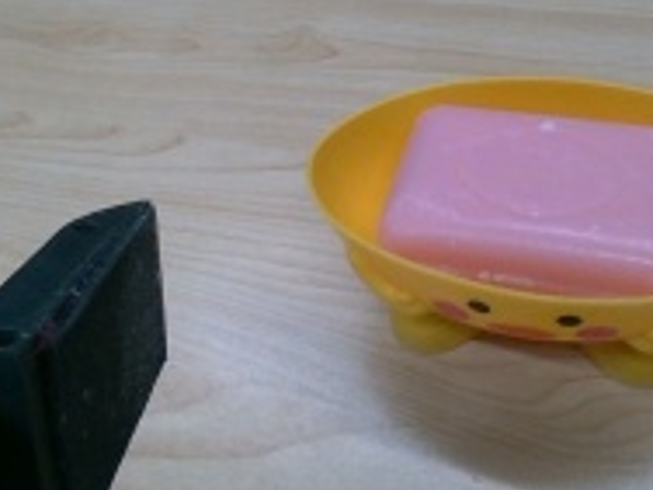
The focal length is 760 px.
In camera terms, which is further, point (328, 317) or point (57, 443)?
point (328, 317)

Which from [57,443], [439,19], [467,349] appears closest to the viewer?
[57,443]

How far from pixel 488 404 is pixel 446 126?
80mm

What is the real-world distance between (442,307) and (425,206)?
2.6cm

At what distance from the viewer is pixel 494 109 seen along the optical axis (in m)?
0.218

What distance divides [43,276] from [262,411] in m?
0.156

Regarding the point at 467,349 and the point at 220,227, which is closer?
the point at 467,349

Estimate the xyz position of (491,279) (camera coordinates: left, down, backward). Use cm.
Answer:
(-4.1, 0.9, -18.7)

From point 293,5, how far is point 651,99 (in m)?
0.199

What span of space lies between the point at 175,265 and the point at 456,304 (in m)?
0.121

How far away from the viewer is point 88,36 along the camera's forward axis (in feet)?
1.221

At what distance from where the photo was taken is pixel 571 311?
0.557ft

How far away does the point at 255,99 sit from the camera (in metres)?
0.319

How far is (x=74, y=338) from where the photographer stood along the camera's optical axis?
0.076 metres

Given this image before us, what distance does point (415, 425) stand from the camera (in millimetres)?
217

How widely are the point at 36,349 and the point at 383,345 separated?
0.172m

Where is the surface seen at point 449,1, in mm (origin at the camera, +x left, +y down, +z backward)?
(-56, -110, -335)

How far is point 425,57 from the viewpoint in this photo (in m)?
0.315

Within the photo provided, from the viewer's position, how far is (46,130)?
13.08 inches

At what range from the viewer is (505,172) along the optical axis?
0.641 feet

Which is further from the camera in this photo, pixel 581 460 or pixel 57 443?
pixel 581 460

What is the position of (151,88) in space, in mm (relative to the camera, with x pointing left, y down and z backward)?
(77, -70, -337)

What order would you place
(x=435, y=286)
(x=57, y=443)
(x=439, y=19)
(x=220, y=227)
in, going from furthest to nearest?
(x=439, y=19), (x=220, y=227), (x=435, y=286), (x=57, y=443)
